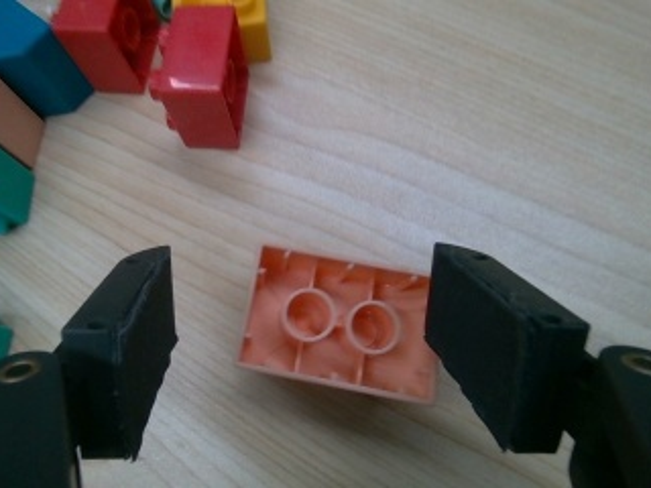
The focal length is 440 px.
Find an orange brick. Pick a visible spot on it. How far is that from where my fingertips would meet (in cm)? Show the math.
Where the fingertips would meet: pixel (298, 270), depth ≈ 11.2 cm
Orange brick: pixel (338, 324), depth ≈ 11.1 cm
Ahead = object depth - fingertip depth = 11.1 - 11.2 = -0.1 cm
Right of the fingertips ≈ 1.0 cm
Down from the fingertips ≈ 1.3 cm
Distance = √(ahead² + right² + down²) = √((-0.1)² + 1.0² + 1.3²) = 1.6 cm
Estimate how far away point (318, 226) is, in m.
0.140
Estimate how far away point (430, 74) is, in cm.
15.2
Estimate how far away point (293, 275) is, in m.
0.117
